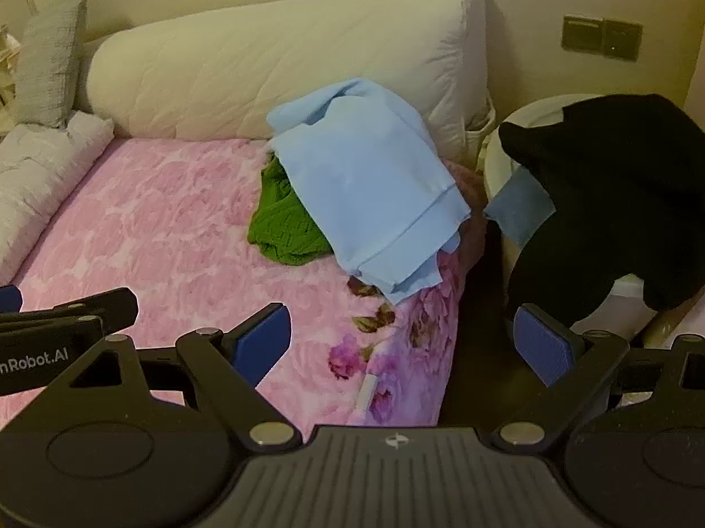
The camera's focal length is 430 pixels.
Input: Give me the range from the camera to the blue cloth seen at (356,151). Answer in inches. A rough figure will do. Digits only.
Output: 25
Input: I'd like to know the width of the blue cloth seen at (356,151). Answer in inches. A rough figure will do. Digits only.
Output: 9
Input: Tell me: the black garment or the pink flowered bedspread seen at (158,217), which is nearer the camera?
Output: black garment
